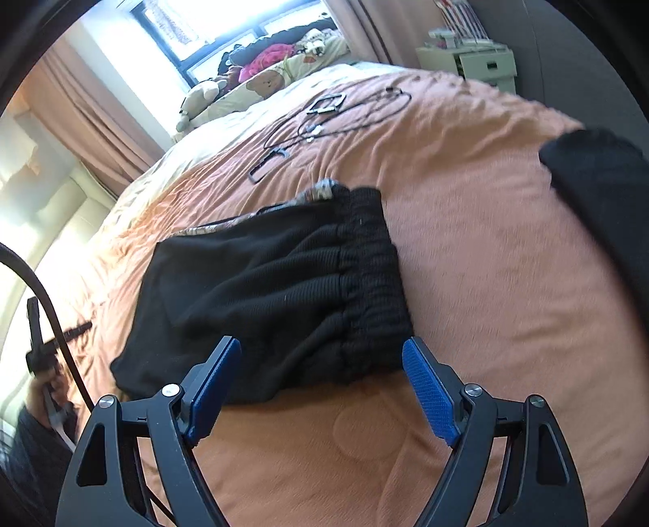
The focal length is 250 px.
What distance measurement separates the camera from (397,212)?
0.837ft

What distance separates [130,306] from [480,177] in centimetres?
68.2

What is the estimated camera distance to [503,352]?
0.439 ft

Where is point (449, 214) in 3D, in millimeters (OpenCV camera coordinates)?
(123, -59, 219)

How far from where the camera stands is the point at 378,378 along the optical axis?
18.1cm

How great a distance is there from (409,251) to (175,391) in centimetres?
20.8

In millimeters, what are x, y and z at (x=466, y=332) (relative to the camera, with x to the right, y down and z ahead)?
(103, 40, 157)

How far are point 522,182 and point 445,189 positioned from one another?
90 mm

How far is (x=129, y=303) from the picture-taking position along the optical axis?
476 mm

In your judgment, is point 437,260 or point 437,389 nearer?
point 437,389

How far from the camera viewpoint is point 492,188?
0.206m

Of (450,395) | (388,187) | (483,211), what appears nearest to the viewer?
(450,395)

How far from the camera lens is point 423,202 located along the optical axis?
244mm

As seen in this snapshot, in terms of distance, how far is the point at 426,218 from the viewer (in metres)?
0.230

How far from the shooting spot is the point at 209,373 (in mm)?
86

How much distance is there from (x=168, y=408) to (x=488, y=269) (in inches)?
8.48
